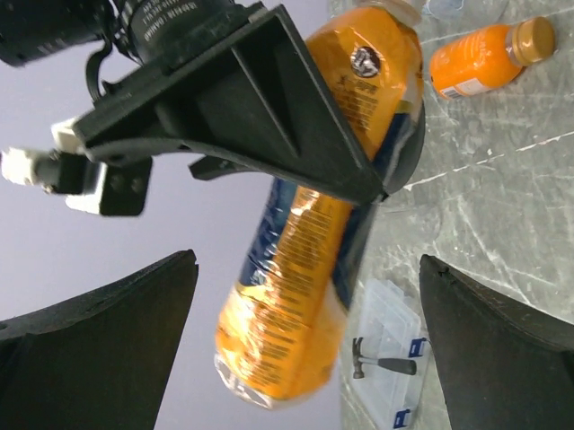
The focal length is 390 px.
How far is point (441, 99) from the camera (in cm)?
53.0
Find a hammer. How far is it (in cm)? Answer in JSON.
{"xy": [401, 365], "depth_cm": 51.1}
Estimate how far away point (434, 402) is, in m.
0.533
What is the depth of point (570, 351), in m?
0.065
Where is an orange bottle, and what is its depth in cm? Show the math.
Pixel: (478, 63)
Edges: (483, 28), (502, 85)
Size in pixels = sqrt((502 - 483)^2 + (85 - 28)^2) = 60 px
Actual size ≈ 6.1 cm
Depth = focal length * actual size / size in pixels = 390 * 6.1 / 60 = 39.6 cm
